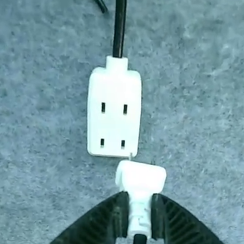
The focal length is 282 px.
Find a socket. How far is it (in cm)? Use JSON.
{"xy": [113, 112], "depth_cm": 15.8}
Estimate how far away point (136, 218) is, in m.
0.122
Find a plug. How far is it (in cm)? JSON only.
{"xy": [140, 177], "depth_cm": 13.9}
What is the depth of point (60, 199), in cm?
20.5
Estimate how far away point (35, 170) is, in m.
0.195
